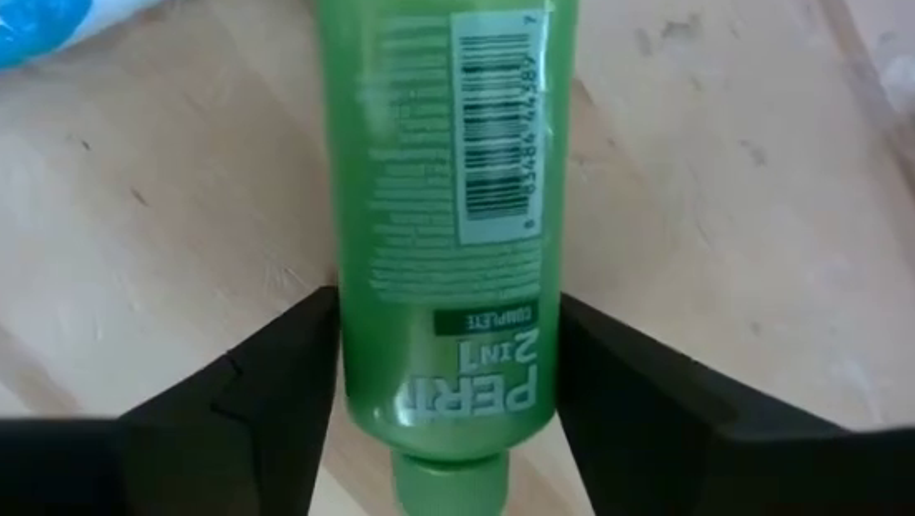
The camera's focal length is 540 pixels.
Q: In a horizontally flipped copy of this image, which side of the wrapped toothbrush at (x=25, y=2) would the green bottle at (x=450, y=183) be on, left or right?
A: Left.
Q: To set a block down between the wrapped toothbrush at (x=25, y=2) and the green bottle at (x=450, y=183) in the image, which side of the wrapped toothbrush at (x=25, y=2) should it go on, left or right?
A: Right.
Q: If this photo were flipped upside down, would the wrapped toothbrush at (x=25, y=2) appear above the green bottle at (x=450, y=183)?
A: No.
